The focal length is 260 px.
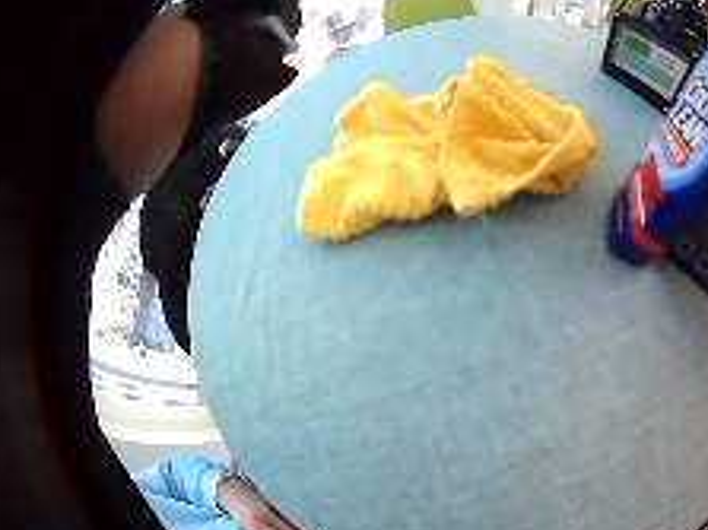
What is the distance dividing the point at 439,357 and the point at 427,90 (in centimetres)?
32.4

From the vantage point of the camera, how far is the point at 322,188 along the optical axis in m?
0.23

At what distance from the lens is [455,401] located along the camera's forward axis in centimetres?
13.4

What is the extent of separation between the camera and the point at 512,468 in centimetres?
10.0

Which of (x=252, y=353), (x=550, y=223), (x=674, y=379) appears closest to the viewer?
(x=674, y=379)

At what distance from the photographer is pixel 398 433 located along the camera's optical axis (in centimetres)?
14.2

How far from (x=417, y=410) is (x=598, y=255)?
0.16m

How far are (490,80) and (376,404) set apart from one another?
0.29m

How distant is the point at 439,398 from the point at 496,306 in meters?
0.07

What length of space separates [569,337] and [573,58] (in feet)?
1.28

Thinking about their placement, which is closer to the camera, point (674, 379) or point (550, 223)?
point (674, 379)

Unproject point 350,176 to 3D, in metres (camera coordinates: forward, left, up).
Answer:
(0.222, 0.007, 0.075)

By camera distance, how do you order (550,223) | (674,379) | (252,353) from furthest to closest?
(252,353) → (550,223) → (674,379)

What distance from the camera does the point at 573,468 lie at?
79mm

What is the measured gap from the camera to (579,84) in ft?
0.57

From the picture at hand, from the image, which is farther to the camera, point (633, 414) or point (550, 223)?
point (550, 223)

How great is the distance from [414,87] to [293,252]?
270 mm

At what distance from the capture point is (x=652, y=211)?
2.53 inches

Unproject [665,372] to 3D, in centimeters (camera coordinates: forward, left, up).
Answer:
(6.1, -17.1, -6.8)

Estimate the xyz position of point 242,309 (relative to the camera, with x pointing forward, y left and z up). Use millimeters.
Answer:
(272, 124, -44)

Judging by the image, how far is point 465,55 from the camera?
12.14 inches

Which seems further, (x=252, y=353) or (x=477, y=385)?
(x=252, y=353)

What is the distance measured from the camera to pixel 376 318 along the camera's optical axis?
0.18m
